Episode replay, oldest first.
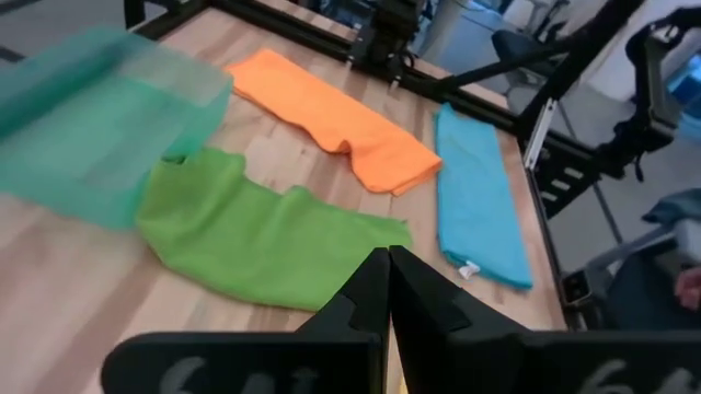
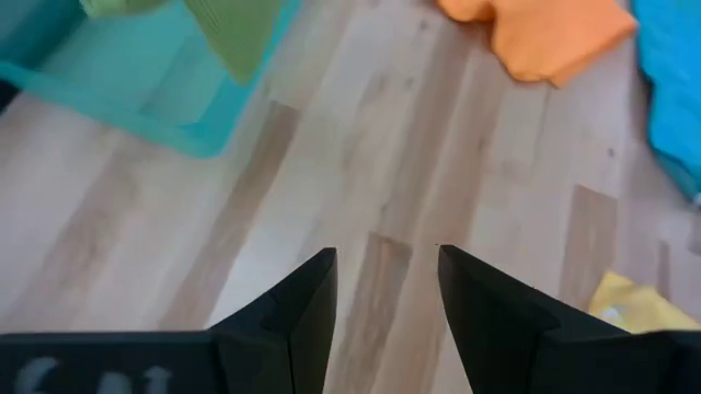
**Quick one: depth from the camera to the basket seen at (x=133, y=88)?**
29.9 centimeters.

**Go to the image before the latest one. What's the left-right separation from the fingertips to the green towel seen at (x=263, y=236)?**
Left by 11.3 centimeters.

